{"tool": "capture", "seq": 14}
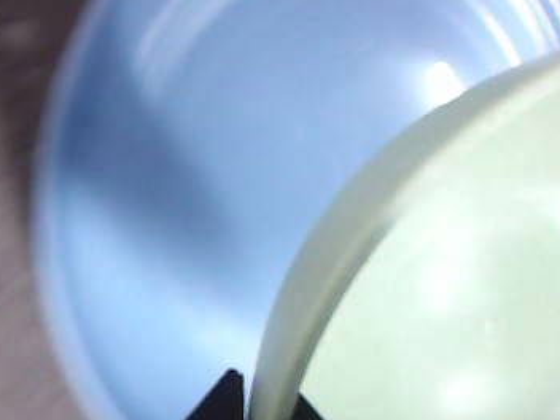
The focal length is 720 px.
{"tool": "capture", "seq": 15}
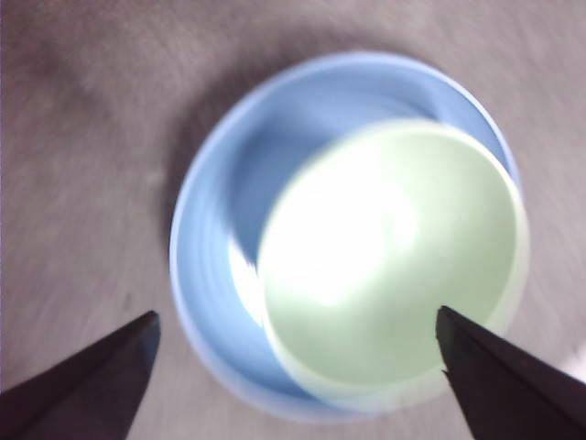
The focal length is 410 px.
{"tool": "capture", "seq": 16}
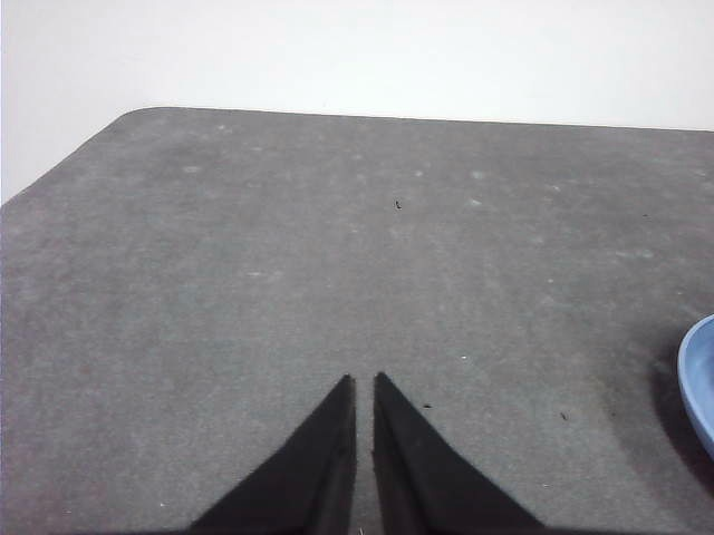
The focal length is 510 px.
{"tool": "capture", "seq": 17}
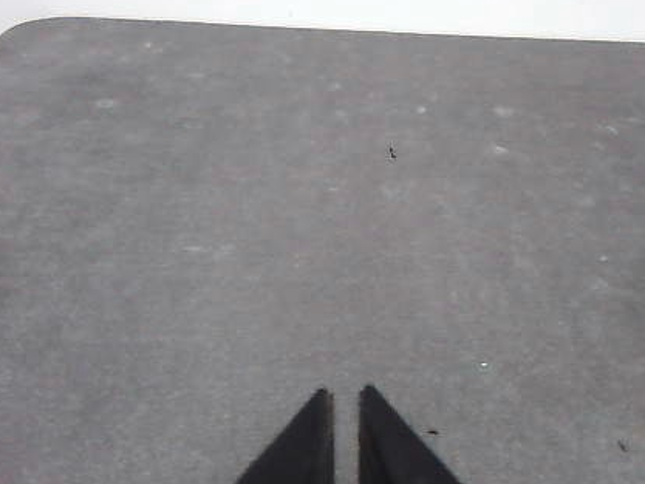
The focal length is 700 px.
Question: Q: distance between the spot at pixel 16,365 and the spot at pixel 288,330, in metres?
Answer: 0.116 m

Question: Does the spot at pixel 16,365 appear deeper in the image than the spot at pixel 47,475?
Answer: yes

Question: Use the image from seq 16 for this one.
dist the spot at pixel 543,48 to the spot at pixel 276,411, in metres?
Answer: 0.617 m

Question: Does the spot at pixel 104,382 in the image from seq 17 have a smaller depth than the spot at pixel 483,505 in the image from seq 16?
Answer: no

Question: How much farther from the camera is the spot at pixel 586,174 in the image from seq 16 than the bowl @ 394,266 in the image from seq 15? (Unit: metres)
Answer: 0.323 m

